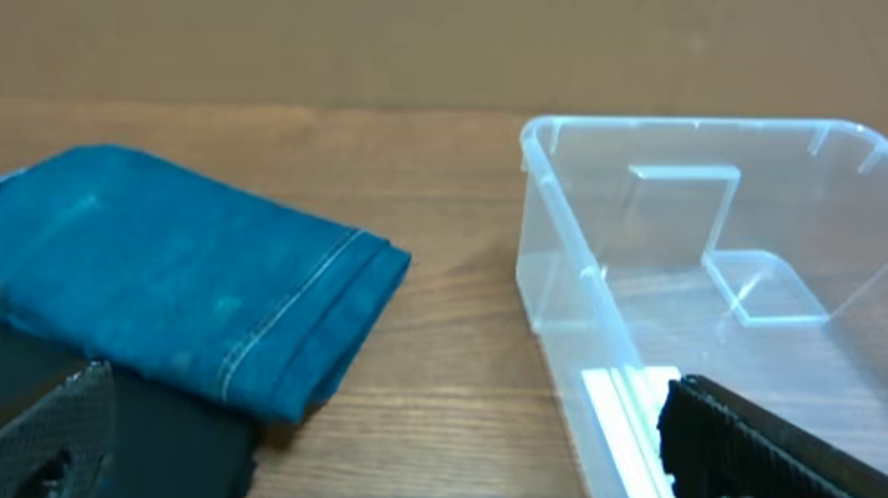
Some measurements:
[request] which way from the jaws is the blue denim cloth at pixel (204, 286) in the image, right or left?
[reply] Left.
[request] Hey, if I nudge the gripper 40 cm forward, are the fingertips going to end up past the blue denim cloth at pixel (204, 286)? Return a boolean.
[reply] True
